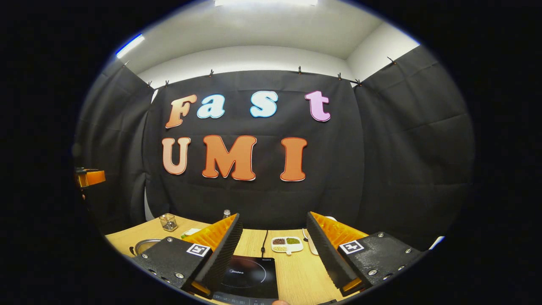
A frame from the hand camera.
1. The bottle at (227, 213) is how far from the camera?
Estimated at 56.2 cm.
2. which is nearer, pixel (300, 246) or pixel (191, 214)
Pixel (300, 246) sits closer.
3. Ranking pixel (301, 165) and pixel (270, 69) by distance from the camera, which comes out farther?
That's pixel (270, 69).
